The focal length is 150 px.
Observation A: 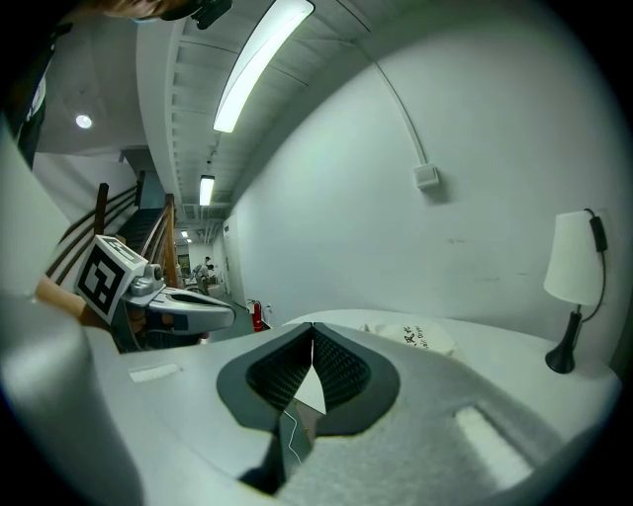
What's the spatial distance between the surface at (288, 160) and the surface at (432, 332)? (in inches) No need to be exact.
58 inches.
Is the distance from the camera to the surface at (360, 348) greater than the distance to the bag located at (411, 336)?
No.
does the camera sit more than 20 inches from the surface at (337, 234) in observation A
Yes.
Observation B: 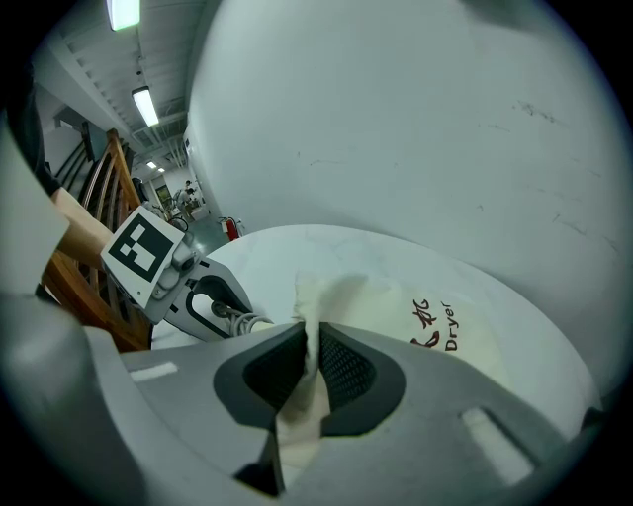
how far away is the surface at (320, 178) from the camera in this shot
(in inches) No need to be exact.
17 inches.
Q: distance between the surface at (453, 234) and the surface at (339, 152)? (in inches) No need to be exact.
13 inches.
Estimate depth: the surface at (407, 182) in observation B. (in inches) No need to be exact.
11 inches.
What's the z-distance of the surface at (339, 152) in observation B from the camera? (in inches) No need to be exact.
13 inches.
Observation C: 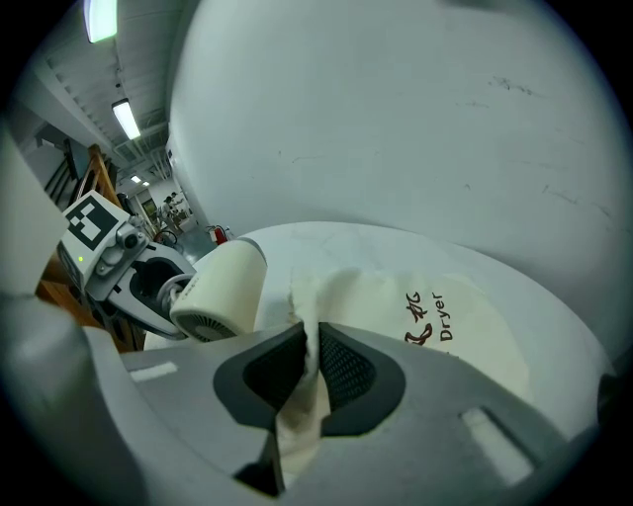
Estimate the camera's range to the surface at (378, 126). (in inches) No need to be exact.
9 inches.
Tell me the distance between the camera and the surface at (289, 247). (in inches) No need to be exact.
14 inches.
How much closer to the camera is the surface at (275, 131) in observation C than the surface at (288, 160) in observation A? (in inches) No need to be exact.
32 inches.
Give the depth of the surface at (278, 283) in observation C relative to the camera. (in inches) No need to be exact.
11 inches.
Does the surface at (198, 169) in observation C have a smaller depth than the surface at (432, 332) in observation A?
No.
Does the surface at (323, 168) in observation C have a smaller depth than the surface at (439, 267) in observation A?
Yes.
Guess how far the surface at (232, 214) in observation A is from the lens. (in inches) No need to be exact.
115 inches.
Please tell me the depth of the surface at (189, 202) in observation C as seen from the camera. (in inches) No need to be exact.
102 inches.
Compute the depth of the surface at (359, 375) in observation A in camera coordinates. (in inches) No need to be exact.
2 inches.
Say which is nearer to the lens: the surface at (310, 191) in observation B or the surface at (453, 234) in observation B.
The surface at (453, 234) in observation B.
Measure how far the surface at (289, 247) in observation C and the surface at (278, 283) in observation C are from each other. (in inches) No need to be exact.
4 inches.
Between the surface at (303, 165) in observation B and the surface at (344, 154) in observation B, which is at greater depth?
The surface at (303, 165) in observation B.
